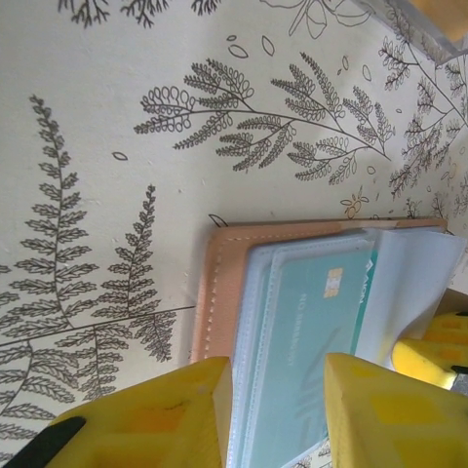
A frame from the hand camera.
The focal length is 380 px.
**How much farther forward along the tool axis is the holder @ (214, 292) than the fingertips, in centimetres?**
2.2

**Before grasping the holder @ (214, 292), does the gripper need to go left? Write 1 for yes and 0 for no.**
1

